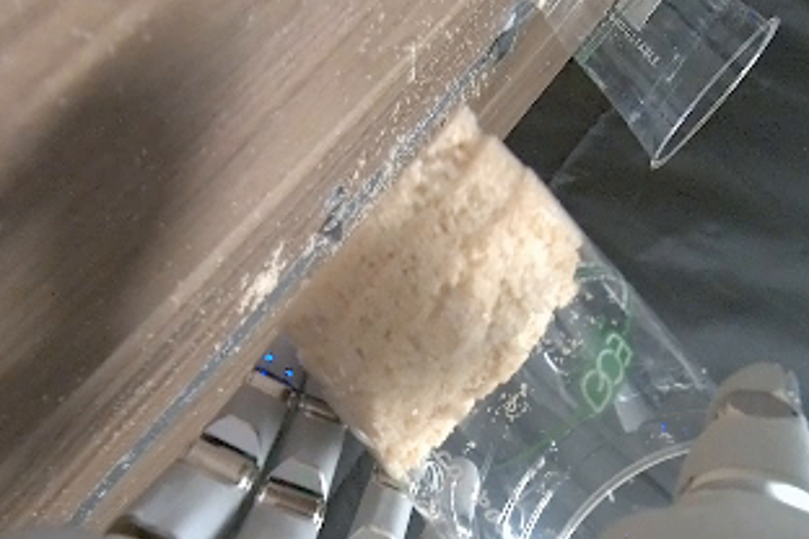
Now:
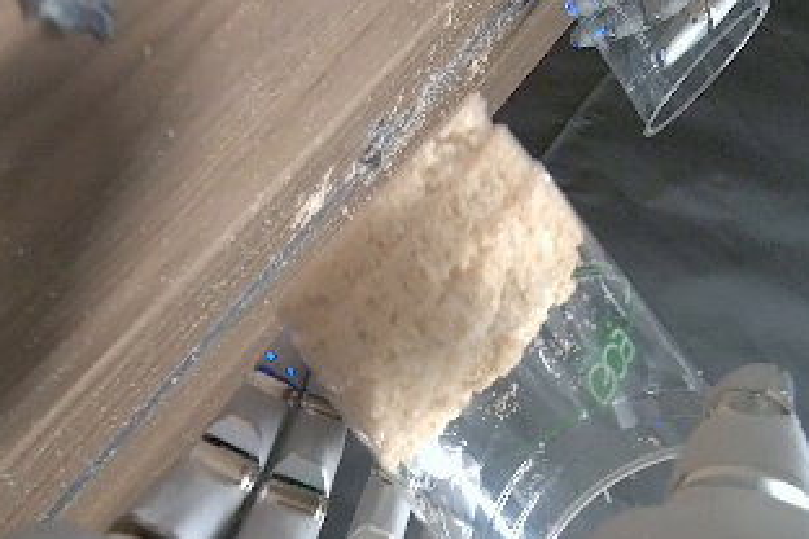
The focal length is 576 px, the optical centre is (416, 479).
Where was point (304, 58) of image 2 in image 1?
[215, 118]
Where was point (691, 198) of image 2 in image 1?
[683, 248]
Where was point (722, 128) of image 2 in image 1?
[711, 176]
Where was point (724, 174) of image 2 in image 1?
[716, 224]
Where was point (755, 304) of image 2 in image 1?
[758, 354]
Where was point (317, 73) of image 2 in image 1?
[240, 137]
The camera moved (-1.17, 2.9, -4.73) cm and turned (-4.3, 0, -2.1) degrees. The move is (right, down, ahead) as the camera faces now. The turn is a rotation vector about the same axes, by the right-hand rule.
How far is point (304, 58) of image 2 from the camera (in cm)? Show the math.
In image 1: (215, 118)
Lens distortion: small, but non-square pixels can throw off triangulation
Estimated depth ≈ 18.9 cm
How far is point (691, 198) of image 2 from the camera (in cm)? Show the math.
In image 1: (683, 248)
Lens distortion: small, but non-square pixels can throw off triangulation
Estimated depth ≈ 73.0 cm
